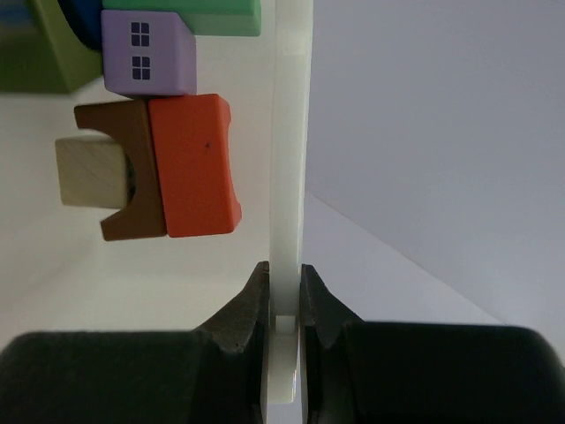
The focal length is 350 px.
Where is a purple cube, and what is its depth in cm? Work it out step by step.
Position in the image: (147, 46)
Edges: (103, 53), (195, 53)
Size in pixels = 195 - 103 = 92 px
Real size ~ 4.1 cm
Distance from the camera = focal length * real size / size in pixels = 350 * 4.1 / 92 = 15.6 cm
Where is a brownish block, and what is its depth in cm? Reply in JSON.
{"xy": [122, 119], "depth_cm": 16.3}
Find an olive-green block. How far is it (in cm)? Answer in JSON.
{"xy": [44, 59], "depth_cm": 13.3}
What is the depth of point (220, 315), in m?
0.08
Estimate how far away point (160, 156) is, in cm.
16.6
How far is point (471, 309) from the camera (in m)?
0.51
